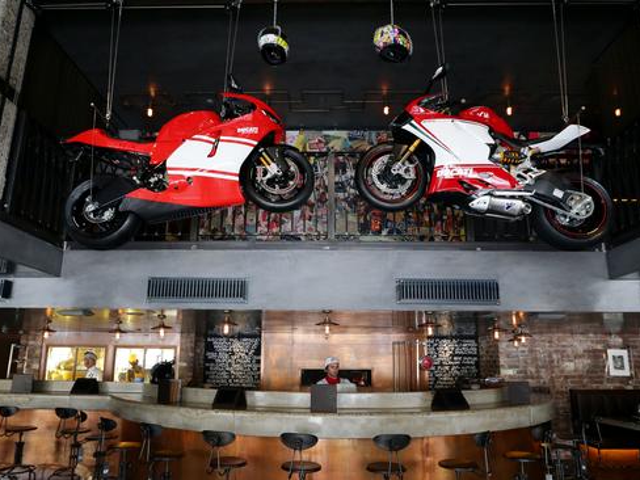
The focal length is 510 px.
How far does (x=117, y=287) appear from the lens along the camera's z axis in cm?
550

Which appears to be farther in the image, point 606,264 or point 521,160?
point 606,264

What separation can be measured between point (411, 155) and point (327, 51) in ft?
8.23

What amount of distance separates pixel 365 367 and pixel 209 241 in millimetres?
5895

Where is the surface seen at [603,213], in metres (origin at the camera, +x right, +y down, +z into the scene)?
(2.59, -0.25, 4.65)

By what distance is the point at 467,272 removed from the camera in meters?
5.44

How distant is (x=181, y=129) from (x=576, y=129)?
3379 millimetres

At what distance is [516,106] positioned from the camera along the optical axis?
307 inches

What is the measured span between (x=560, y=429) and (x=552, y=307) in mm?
5901

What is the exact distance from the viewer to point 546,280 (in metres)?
5.47

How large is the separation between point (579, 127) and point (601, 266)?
78.9 inches

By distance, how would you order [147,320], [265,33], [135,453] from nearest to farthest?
[265,33] < [135,453] < [147,320]

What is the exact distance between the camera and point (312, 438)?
5.24 m

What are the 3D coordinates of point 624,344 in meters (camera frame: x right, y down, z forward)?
(6.31, 2.16, 10.54)

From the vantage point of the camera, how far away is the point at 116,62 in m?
6.60

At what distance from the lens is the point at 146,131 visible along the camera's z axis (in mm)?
8423

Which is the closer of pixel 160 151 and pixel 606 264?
pixel 160 151

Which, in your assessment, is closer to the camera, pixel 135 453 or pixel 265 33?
pixel 265 33

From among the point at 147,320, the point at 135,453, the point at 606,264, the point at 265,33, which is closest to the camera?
the point at 265,33

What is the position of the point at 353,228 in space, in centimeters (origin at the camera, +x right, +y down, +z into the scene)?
(48, -16, 727)

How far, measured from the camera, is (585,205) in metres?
4.54

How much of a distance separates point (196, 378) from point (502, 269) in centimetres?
782

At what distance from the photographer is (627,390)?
10.1 metres
